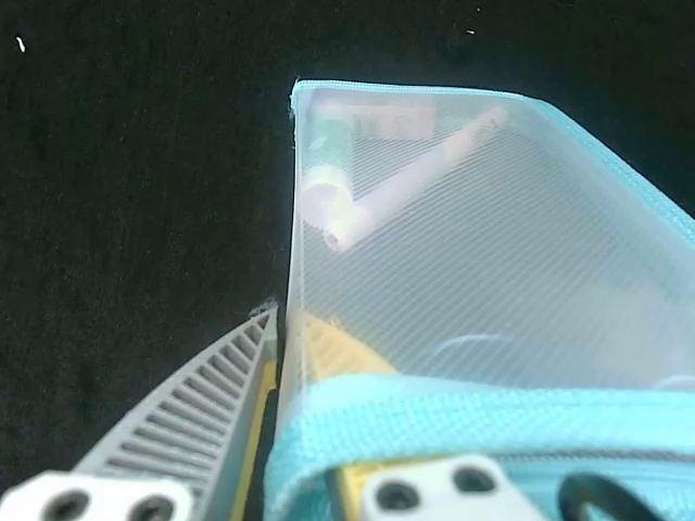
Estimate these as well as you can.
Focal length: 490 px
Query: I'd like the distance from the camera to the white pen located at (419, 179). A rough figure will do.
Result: Estimated at 25 cm.
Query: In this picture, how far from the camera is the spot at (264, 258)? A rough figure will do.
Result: It's 26 cm away.
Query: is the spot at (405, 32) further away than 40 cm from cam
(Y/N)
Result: N
